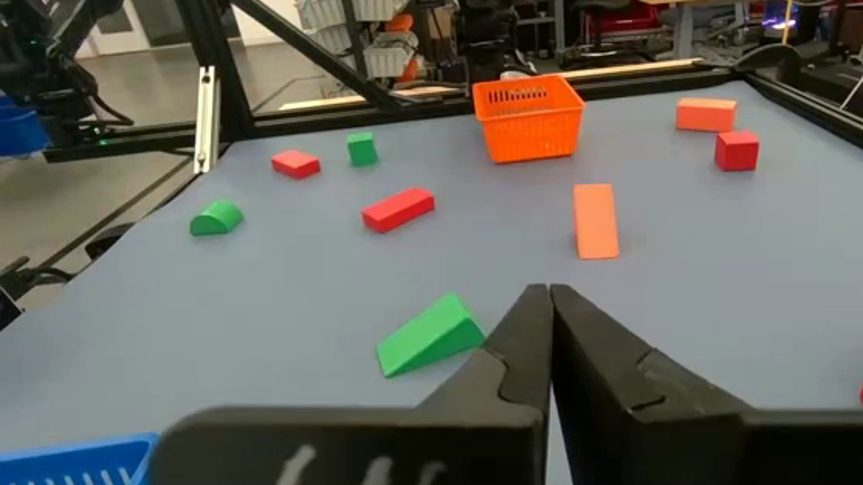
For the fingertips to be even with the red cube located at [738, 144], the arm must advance 358 mm.
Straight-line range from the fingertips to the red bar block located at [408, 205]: 351 mm.
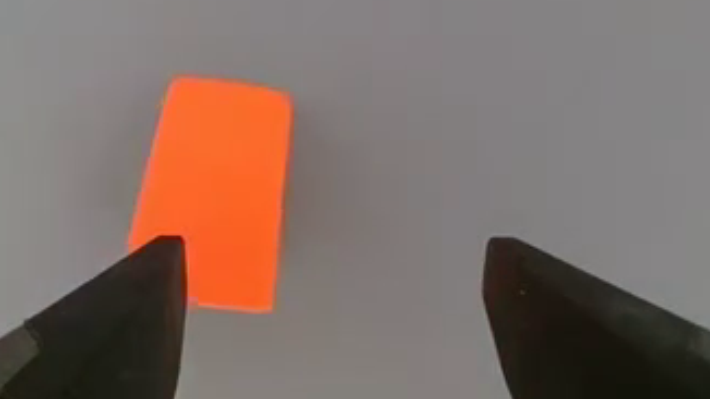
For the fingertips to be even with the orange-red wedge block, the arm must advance 43 mm.
